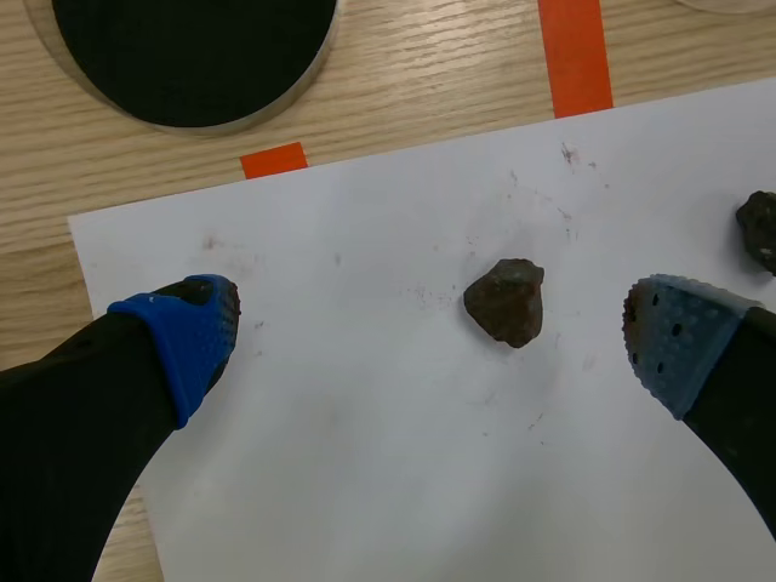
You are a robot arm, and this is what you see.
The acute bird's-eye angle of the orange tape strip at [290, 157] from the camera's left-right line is 12°.
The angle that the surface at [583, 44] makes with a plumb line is 90°.
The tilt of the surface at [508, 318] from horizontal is 38°.
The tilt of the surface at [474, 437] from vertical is 90°.
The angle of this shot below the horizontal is 85°.
